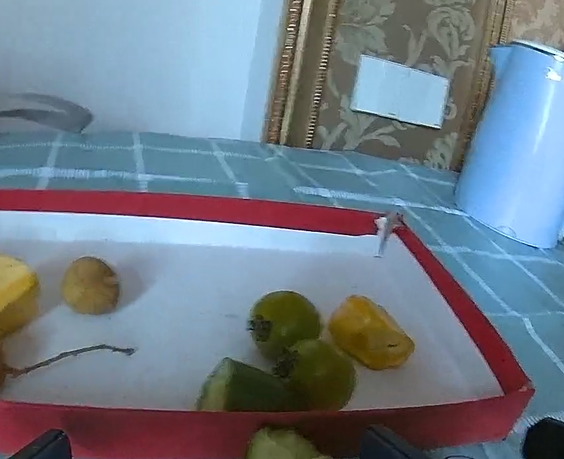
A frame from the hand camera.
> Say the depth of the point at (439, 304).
about 29.7 cm
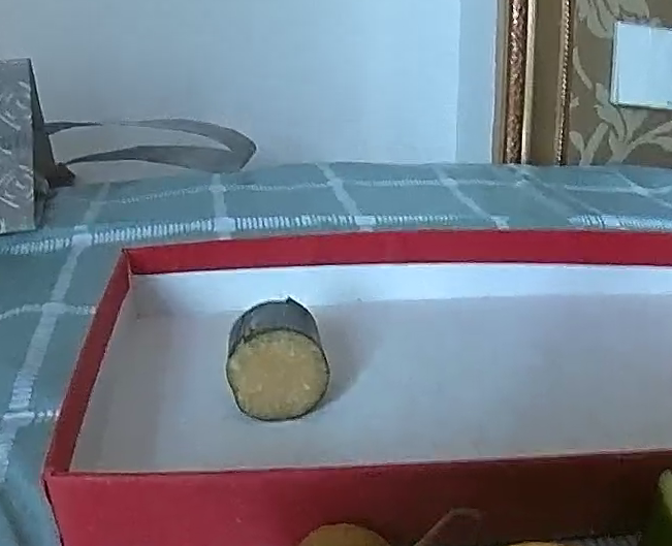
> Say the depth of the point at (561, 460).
about 19.9 cm
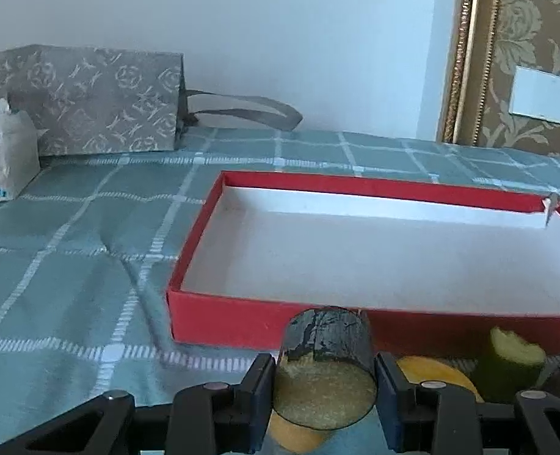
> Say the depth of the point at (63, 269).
about 29.9 cm
